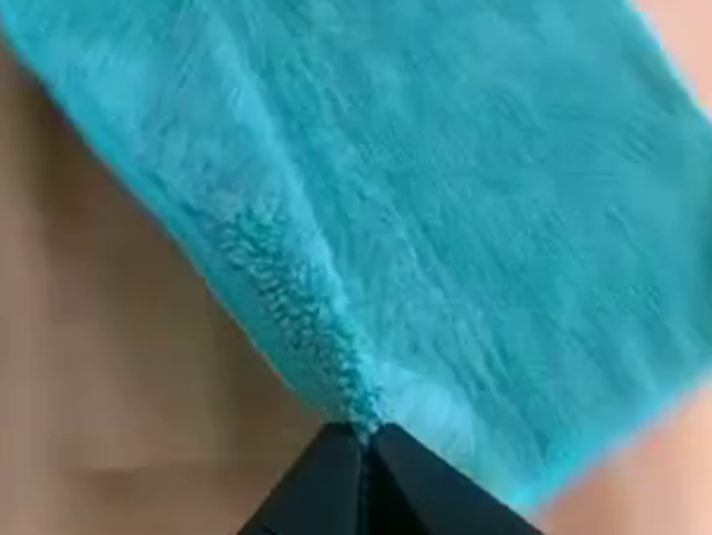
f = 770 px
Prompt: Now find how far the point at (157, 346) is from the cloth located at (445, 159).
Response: 9.3 centimeters

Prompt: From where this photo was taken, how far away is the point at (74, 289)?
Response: 19.8 centimeters

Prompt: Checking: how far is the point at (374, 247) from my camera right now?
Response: 19.2 centimeters

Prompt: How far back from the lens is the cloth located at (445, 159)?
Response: 21.4 centimeters

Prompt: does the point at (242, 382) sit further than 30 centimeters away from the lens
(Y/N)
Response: N

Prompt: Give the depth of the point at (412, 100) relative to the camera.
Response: 21.7 centimeters

